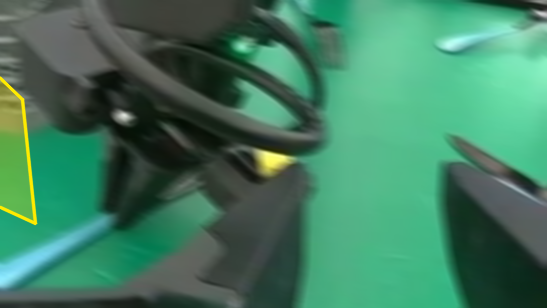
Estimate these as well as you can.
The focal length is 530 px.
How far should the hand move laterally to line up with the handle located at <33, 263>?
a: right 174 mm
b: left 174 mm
b
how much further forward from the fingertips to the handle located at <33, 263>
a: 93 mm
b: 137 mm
b
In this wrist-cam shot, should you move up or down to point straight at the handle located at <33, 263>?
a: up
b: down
b
